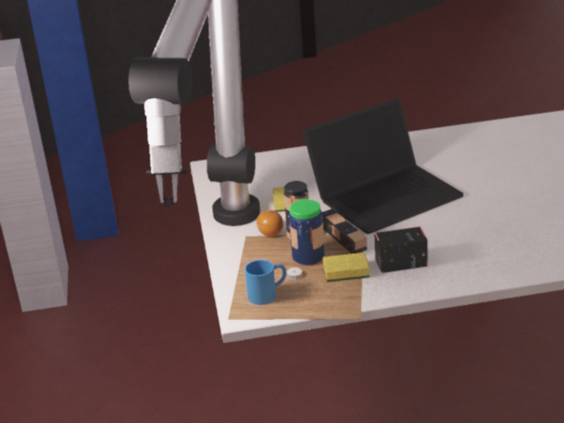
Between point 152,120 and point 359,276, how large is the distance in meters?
0.659

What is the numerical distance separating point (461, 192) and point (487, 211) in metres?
0.108

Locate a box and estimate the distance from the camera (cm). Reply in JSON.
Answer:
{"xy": [401, 249], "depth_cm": 247.6}

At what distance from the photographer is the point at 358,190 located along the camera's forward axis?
2.839 m

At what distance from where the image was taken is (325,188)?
2819 millimetres

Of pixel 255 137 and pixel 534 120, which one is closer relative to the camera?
pixel 534 120

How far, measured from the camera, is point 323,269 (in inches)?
99.76

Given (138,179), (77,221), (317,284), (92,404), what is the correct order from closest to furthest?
(317,284) < (92,404) < (77,221) < (138,179)

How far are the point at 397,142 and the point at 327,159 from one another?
0.233 meters

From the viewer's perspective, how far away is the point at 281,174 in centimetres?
297.9

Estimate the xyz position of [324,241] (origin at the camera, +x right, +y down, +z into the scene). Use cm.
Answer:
(11.1, 7.7, 264.9)

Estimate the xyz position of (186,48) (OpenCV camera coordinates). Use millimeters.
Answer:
(-208, -356, 2220)

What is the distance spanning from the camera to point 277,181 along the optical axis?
2944mm

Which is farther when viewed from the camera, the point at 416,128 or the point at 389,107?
the point at 416,128

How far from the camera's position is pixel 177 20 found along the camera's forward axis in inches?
88.79

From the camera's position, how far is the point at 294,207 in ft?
8.237

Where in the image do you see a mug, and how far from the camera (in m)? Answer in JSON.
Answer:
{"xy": [262, 281], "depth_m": 2.389}

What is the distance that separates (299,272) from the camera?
2.508m

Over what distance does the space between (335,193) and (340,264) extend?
0.387 meters
